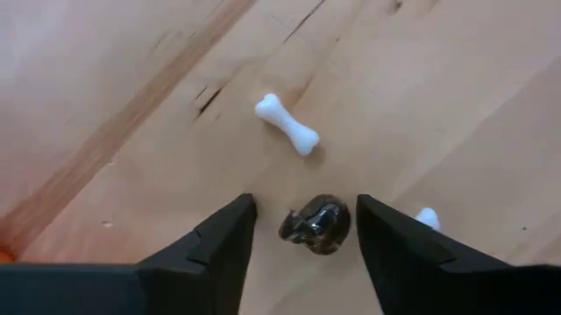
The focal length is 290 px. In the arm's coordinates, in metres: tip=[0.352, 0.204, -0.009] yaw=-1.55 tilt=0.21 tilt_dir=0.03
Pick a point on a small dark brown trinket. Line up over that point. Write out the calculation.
Small dark brown trinket: at (316, 224)
Where the gripper would land: (308, 209)
Offset right in the picture ≈ 0.001 m
Offset up in the picture ≈ -0.001 m
Picture right, in the arm's axes = (cos(yaw), sin(yaw)) = (cos(-1.55), sin(-1.55)) = (0.021, -1.000)
Picture up, in the arm's axes = (-sin(yaw), cos(yaw)) = (1.000, 0.021)
Move = offset right × picture right + offset up × picture up = 0.001 × (0.021, -1.000) + (-0.001) × (1.000, 0.021) = (-0.001, -0.001) m
New position = tip + move = (0.352, 0.204) + (-0.001, -0.001) = (0.351, 0.203) m
Distance to move = √((-0.001)² + (-0.001)²) = 0.001 m
Lined up already (within 0.02 m)? 0.001 < 0.02, so yes
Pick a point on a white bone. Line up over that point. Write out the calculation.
White bone: at (287, 123)
Where the gripper would land: (308, 209)
Offset right in the picture ≈ -0.008 m
Offset up in the picture ≈ 0.033 m
Picture right, in the arm's axes = (cos(yaw), sin(yaw)) = (cos(-1.55), sin(-1.55)) = (0.021, -1.000)
Picture up, in the arm's axes = (-sin(yaw), cos(yaw)) = (1.000, 0.021)
Move = offset right × picture right + offset up × picture up = -0.008 × (0.021, -1.000) + 0.033 × (1.000, 0.021) = (0.033, 0.009) m
New position = tip + move = (0.352, 0.204) + (0.033, 0.009) = (0.385, 0.213) m
Distance to move = √(0.033² + 0.009²) = 0.034 m
Lined up already (within 0.02 m)? 0.034 ≥ 0.02, so no
